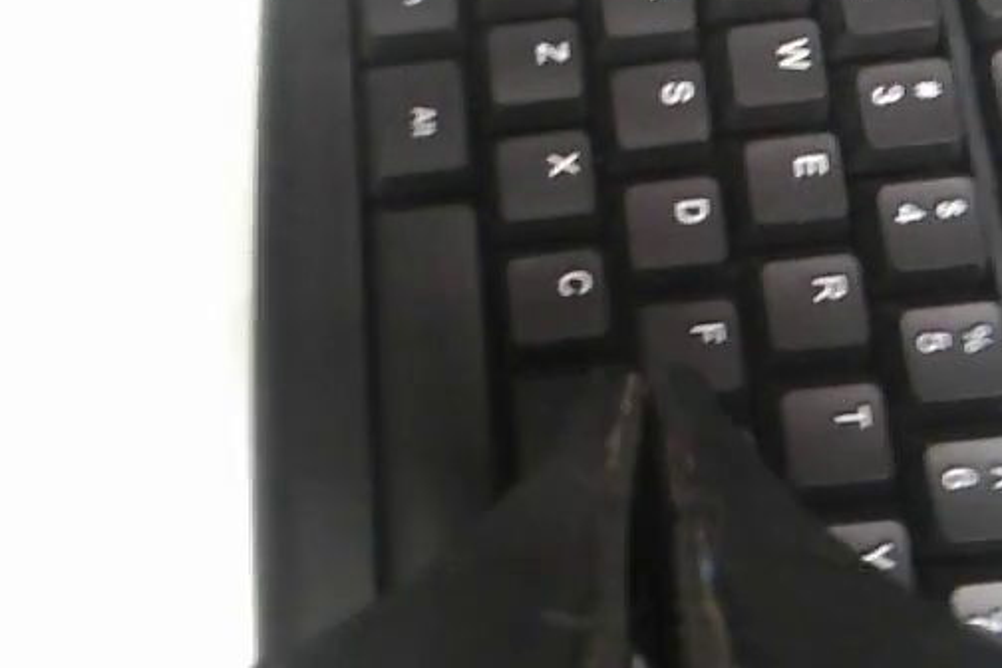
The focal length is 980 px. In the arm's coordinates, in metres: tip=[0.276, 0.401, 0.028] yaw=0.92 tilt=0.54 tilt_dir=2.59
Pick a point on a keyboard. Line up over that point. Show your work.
Keyboard: at (744, 82)
Spot straight below the gripper: (649, 480)
Offset right in the picture ≈ 0.013 m
Offset up in the picture ≈ 0.060 m
Picture right, in the arm's axes = (cos(yaw), sin(yaw)) = (cos(0.92), sin(0.92)) = (0.606, 0.796)
Picture up, in the arm's axes = (-sin(yaw), cos(yaw)) = (-0.796, 0.606)
Move = offset right · picture right + offset up · picture up = 0.013 · (0.606, 0.796) + 0.060 · (-0.796, 0.606) = (-0.040, 0.047) m
New position = tip + move = (0.276, 0.401) + (-0.040, 0.047) = (0.236, 0.448) m
Distance to move = √((-0.040)² + 0.047²) = 0.062 m
Already lined up (within 0.02 m)? 0.062 ≥ 0.02, so no
